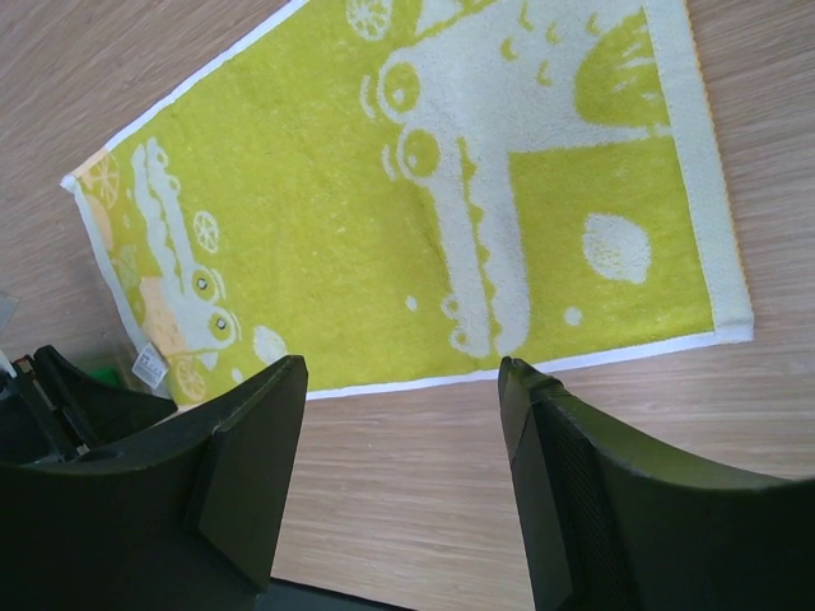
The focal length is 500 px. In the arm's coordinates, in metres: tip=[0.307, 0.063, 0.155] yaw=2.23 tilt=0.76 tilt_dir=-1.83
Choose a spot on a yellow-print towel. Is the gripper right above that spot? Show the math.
Yellow-print towel: at (405, 194)
Where the gripper would land: (535, 273)
Offset right in the image ≈ -0.078 m
Offset up in the image ≈ 0.038 m
Image right, in the arm's axes = (cos(yaw), sin(yaw)) = (cos(2.23), sin(2.23)) = (-0.612, 0.790)
Image up, in the arm's axes = (-sin(yaw), cos(yaw)) = (-0.790, -0.612)
Move = offset right · image right + offset up · image up = -0.078 · (-0.612, 0.790) + 0.038 · (-0.790, -0.612) = (0.018, -0.085) m
New position = tip + move = (0.307, 0.063) + (0.018, -0.085) = (0.325, -0.022) m
Length of the move = √(0.018² + (-0.085)²) = 0.087 m
Lined up (within 0.02 m)? 0.087 ≥ 0.02, so no
